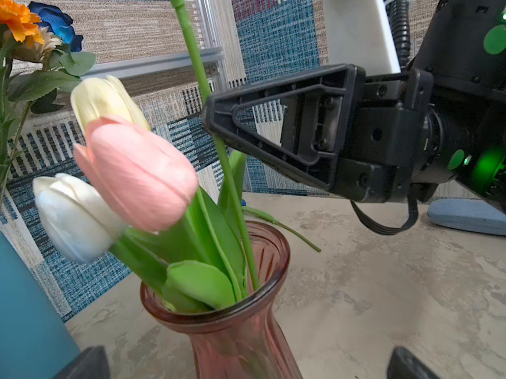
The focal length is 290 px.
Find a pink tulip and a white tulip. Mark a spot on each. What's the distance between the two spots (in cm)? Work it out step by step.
Pink tulip: pixel (140, 173), depth ≈ 10.2 cm
White tulip: pixel (83, 225), depth ≈ 13.5 cm
Gap in the image plane ≈ 4.3 cm
Depth gap = 13.5 - 10.2 = 3.3 cm
Total distance = sqrt(gap in the image plane^2 + depth gap^2) = sqrt(4.3^2 + 3.3^2) = 5.4 cm
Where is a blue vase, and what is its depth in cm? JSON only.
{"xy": [19, 341], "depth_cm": 35.4}
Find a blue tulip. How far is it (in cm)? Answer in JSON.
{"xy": [56, 20], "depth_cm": 40.1}
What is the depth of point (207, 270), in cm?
13.6
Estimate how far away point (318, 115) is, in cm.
16.9
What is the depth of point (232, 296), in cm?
16.0
